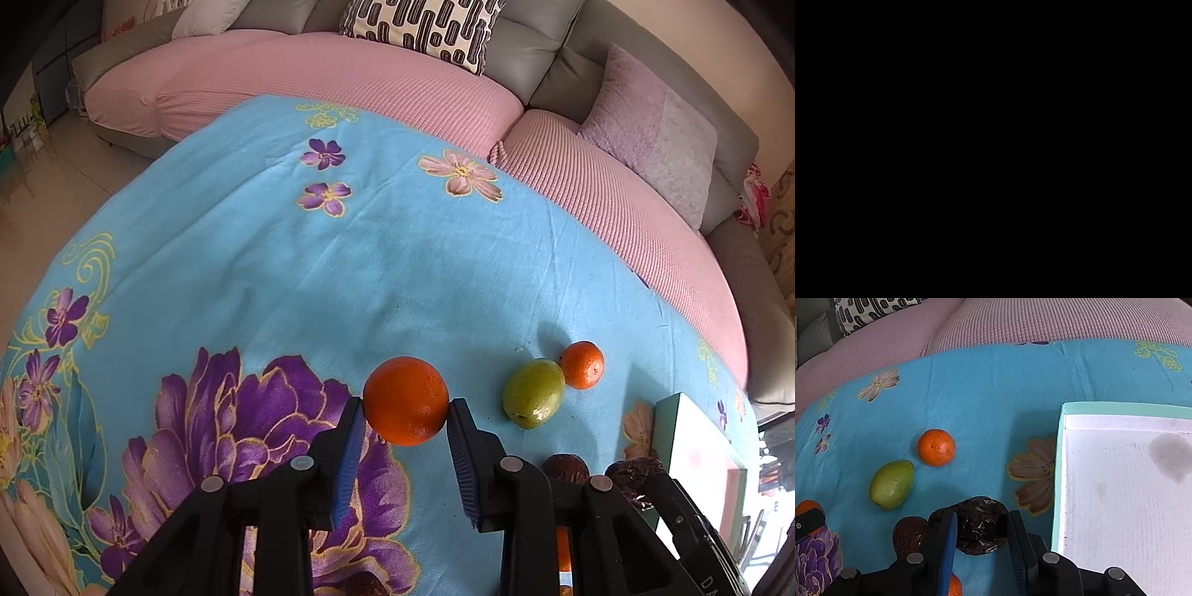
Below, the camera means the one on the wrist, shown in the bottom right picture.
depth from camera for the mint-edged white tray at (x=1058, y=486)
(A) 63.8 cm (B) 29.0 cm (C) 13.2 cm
(C) 13.2 cm
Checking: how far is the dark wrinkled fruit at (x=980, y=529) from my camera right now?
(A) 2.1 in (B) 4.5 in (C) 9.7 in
(B) 4.5 in
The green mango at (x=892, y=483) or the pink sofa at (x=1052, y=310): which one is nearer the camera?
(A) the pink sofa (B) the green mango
(B) the green mango
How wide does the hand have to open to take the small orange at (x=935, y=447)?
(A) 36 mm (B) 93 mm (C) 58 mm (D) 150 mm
(A) 36 mm
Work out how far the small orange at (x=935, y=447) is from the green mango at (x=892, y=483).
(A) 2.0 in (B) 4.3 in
(A) 2.0 in
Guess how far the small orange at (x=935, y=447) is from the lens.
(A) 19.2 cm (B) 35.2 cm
(A) 19.2 cm
